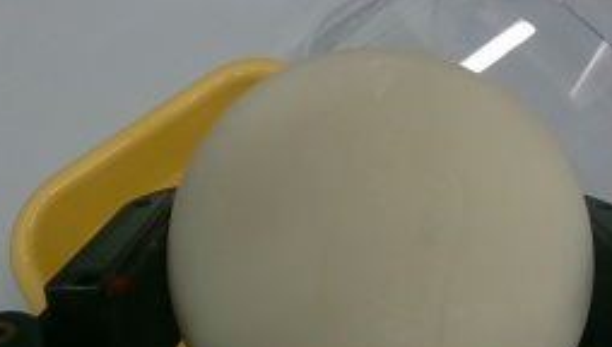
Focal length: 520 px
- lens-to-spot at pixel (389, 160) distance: 7.2 centimetres
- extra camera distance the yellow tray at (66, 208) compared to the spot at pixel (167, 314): 5.7 centimetres
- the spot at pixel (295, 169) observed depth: 7.3 centimetres
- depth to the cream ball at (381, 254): 6.8 centimetres
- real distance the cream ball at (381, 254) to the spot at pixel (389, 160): 1.3 centimetres
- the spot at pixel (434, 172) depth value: 7.1 centimetres
